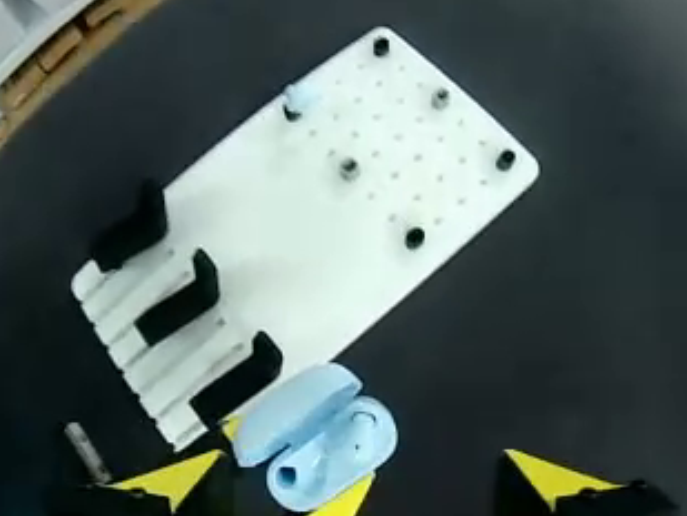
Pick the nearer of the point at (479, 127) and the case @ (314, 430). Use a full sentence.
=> Depth-wise, of the point at (479, 127) and the case @ (314, 430), the nearer is the case @ (314, 430).
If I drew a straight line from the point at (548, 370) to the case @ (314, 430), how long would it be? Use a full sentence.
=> The actual distance between the point at (548, 370) and the case @ (314, 430) is close to 17.4 cm.
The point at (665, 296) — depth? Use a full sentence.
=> From where the picture was taken, the point at (665, 296) is about 26.2 cm away.
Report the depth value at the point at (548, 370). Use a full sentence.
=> The range from the camera to the point at (548, 370) is 26.1 cm.
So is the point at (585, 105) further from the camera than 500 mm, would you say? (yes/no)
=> no
